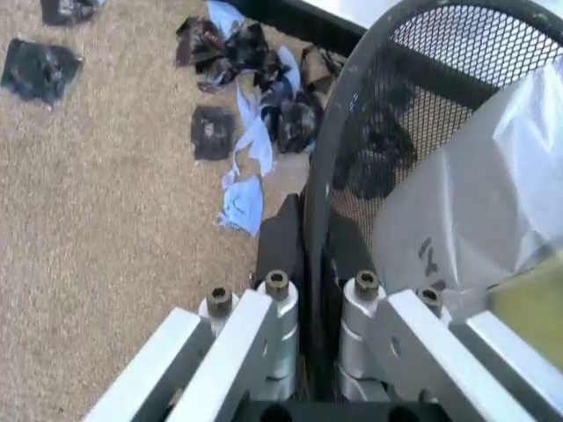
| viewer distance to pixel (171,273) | 0.35 meters |
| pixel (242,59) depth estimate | 0.41 meters |
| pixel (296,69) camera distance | 0.42 meters |
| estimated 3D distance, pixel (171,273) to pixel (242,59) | 0.24 meters |
